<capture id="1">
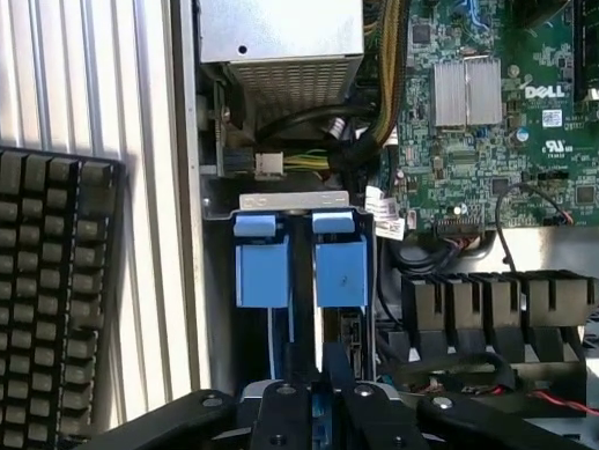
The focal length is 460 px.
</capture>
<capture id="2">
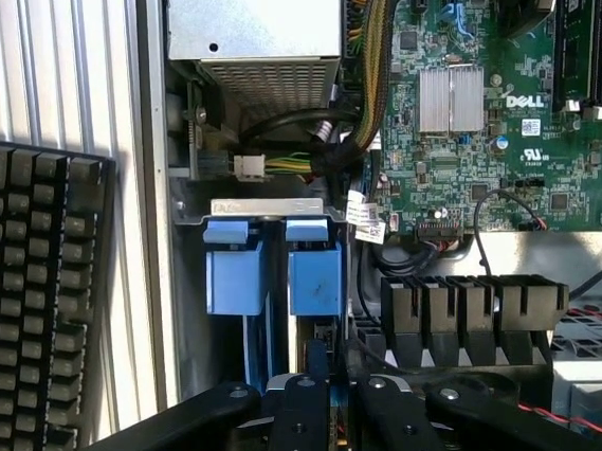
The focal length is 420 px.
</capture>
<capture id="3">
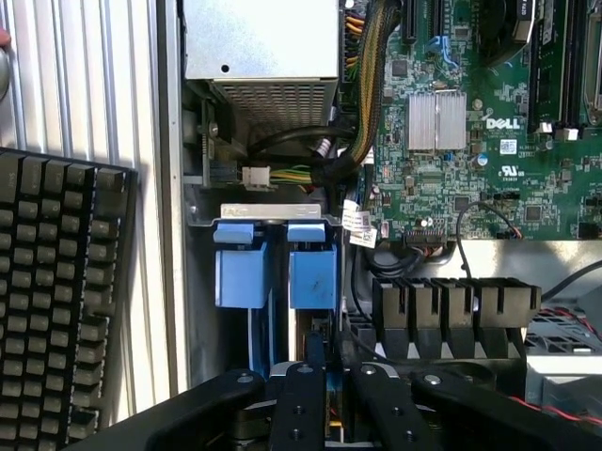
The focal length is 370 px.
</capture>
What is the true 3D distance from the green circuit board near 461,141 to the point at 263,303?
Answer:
21.0 centimetres
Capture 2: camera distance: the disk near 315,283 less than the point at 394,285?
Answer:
yes
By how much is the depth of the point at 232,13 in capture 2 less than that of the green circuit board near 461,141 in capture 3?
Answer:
13.6 centimetres
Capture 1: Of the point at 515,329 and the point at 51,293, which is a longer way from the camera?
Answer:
the point at 51,293
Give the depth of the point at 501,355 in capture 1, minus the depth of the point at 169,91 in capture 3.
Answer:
10.1 centimetres
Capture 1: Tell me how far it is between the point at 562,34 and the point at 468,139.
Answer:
9.4 centimetres
